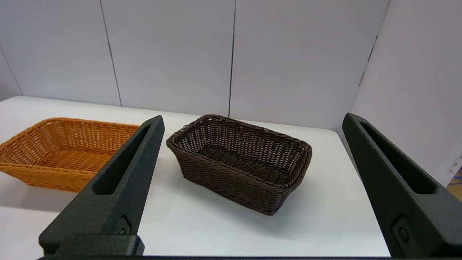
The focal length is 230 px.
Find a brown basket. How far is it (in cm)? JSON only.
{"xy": [246, 161], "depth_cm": 59.0}
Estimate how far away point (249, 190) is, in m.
0.43
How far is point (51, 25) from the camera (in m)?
0.72
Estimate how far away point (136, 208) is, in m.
0.09
